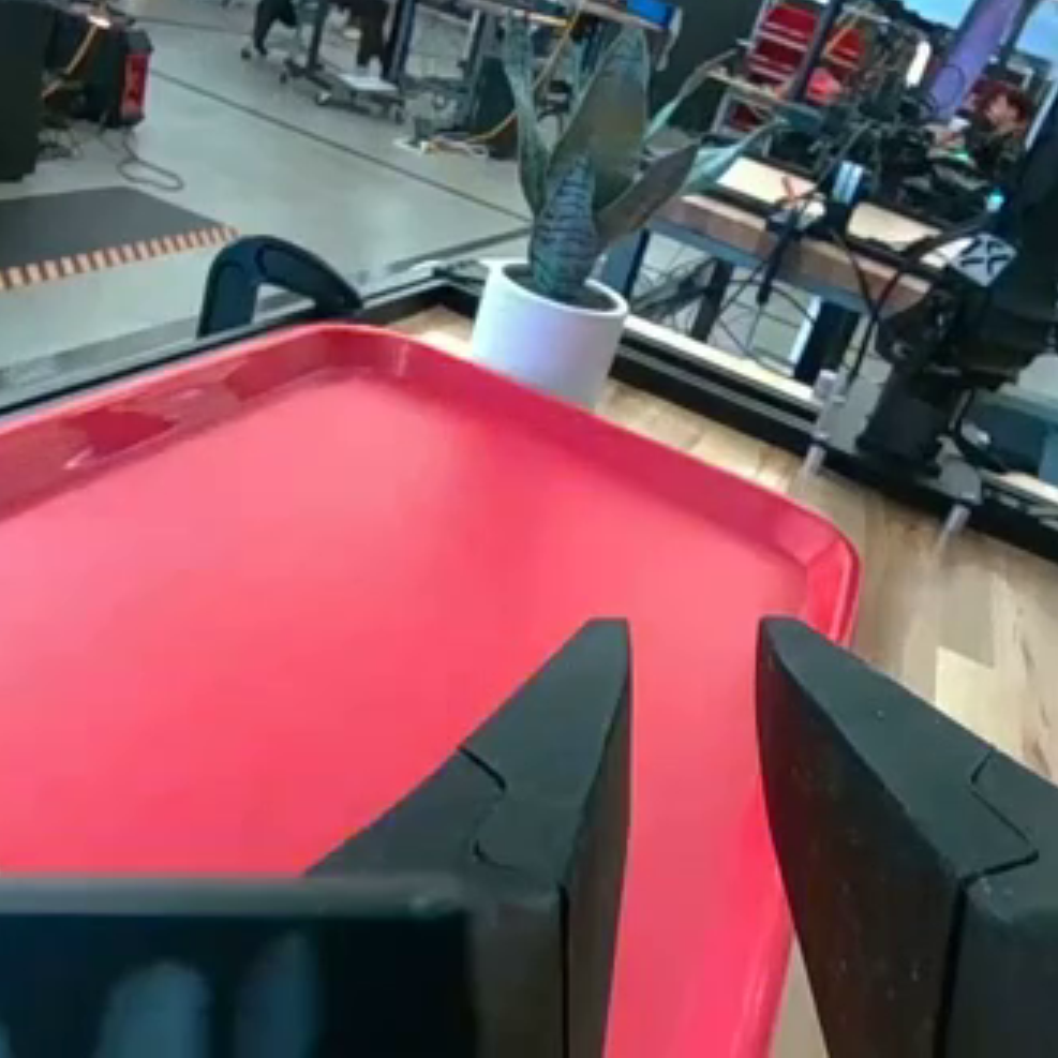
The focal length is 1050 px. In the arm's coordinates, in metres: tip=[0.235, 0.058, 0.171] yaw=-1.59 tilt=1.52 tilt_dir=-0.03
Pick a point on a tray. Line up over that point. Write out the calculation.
Tray: at (139, 628)
Going straight down, the gripper lands: below the image
Offset right in the image: about -0.133 m
Offset up in the image: about 0.229 m
Image right, in the arm's axes = (cos(yaw), sin(yaw)) = (cos(-1.59), sin(-1.59)) = (-0.019, -1.000)
Image up, in the arm's axes = (-sin(yaw), cos(yaw)) = (1.000, -0.019)
Move = offset right * image right + offset up * image up = -0.133 * (-0.019, -1.000) + 0.229 * (1.000, -0.019) = (0.232, 0.129) m
Goal = tip + move = (0.235, 0.058) + (0.232, 0.129) = (0.467, 0.187) m
Distance to move = sqrt(0.232^2 + 0.129^2) = 0.265 m
Already lined up (within 0.02 m)? 0.265 >= 0.02, so no
